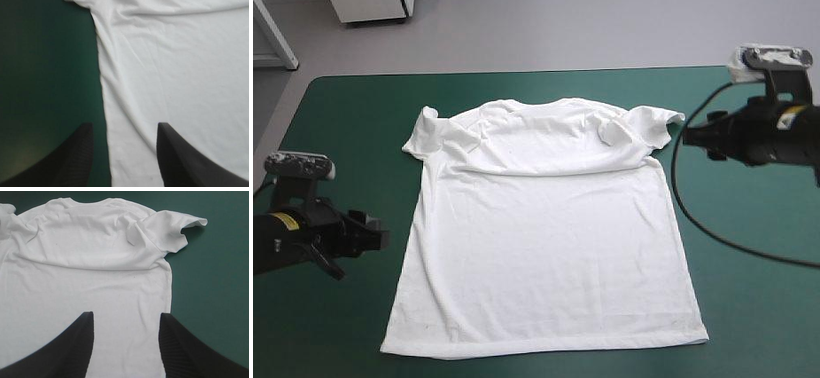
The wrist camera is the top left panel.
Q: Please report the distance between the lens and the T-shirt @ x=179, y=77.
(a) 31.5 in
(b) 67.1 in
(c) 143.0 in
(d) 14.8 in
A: d
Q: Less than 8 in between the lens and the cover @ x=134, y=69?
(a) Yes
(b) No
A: b
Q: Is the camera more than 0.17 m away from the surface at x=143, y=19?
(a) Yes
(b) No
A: a
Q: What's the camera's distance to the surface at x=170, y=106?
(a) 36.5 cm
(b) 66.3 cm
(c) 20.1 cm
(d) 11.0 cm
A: a
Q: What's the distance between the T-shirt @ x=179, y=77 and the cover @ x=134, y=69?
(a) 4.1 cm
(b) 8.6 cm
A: b
